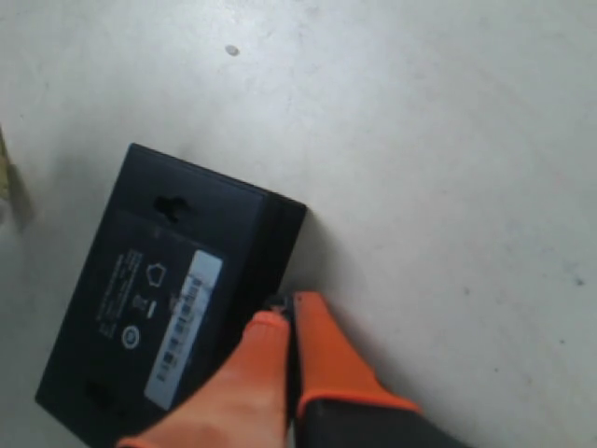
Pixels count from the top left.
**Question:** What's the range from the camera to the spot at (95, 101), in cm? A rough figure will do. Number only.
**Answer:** 18

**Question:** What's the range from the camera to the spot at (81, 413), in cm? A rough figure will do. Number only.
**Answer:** 12

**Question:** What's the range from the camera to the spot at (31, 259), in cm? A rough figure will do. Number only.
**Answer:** 18

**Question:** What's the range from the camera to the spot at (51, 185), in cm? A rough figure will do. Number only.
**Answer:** 19

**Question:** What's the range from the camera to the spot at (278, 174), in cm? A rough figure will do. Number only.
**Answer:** 14

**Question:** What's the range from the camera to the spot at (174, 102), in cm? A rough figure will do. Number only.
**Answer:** 17

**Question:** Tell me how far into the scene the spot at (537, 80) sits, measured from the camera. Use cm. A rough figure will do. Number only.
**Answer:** 11

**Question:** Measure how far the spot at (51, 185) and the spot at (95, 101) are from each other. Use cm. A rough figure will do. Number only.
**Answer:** 4

